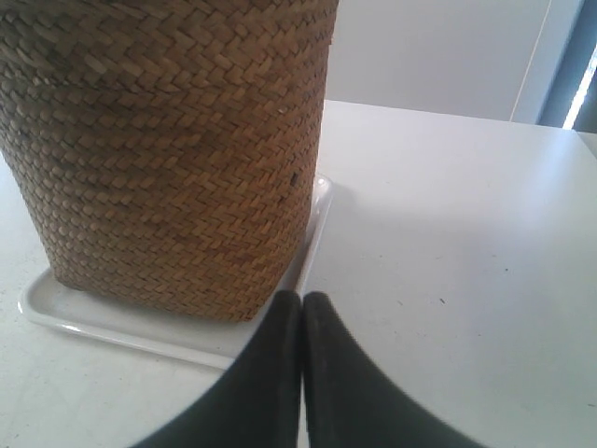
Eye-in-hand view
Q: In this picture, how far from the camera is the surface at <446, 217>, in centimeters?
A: Estimated at 46.4 cm.
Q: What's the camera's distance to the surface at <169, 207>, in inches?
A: Estimated at 10.2 in.
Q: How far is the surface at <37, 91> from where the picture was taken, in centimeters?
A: Maybe 22.0 cm.
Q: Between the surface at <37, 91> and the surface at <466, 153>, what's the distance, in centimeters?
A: I get 50.5 cm.
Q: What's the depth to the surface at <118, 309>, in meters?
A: Roughly 0.339 m from the viewpoint.
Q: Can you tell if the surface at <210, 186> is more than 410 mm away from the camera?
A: no
